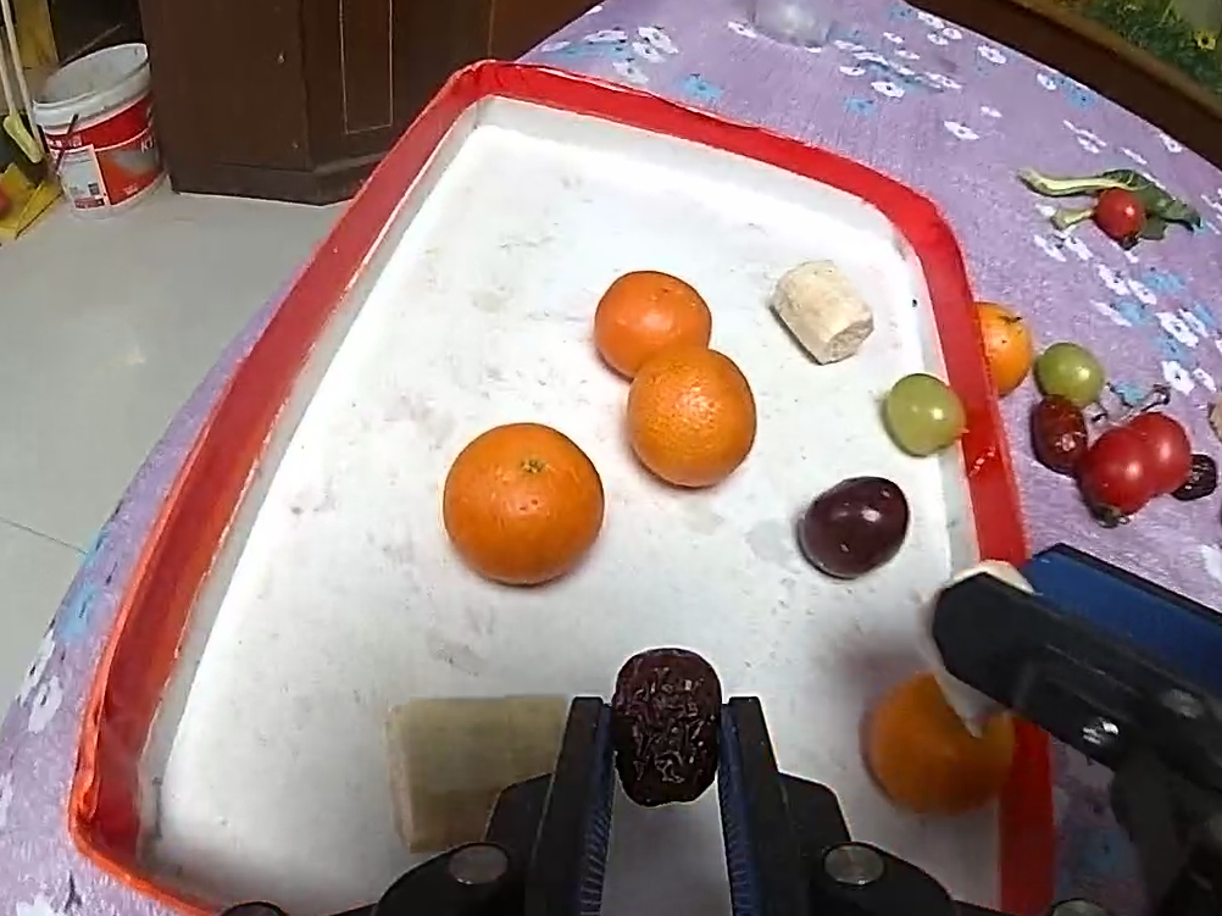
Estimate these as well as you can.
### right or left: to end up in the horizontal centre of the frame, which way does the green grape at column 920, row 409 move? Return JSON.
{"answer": "left"}

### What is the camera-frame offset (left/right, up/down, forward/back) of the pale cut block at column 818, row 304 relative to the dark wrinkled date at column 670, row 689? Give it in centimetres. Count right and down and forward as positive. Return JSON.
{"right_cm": 4.9, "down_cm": -9.8, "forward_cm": 11.1}

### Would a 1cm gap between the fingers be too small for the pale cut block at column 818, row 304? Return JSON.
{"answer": true}

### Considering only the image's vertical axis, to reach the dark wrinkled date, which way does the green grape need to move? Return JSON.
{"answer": "down"}

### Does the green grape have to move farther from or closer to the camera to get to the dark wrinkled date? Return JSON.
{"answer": "closer"}

